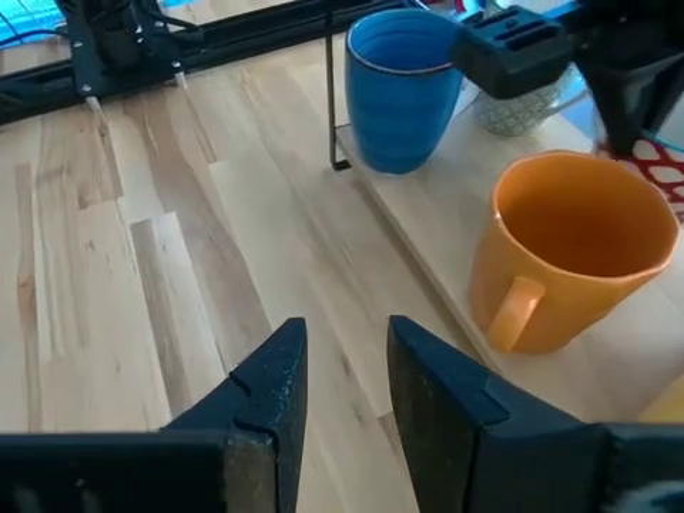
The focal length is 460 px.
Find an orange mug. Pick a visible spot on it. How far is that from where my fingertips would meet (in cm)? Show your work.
Where the fingertips would meet: pixel (349, 335), depth: about 10.9 cm
Orange mug: pixel (579, 237), depth: about 28.1 cm
Forward = object depth - fingertip depth = 28.1 - 10.9 = 17.2 cm
Right of the fingertips: about 15.7 cm
Down from the fingertips: about -3.0 cm
Straight-line distance = sqrt(forward^2 + right^2 + down^2) = sqrt(17.2^2 + 15.7^2 + (-3.0)^2) = 23.5 cm
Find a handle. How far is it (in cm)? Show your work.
Location: (526, 292)
Edge pixels: (495, 346), (532, 280)
Size in the image = sqrt((532 - 495)^2 + (346 - 280)^2) = 76 px
Actual size: about 3.6 cm
Distance = focal length * actual size / size in the image = 460 * 3.6 / 76 = 21.8 cm
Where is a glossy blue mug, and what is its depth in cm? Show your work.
Location: (405, 79)
Edge pixels: (346, 91), (459, 91)
Size in the image = 459 - 346 = 113 px
Actual size: about 7.8 cm
Distance = focal length * actual size / size in the image = 460 * 7.8 / 113 = 31.8 cm
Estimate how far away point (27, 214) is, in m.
0.448
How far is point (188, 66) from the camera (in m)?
0.569
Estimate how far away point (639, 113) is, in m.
0.245
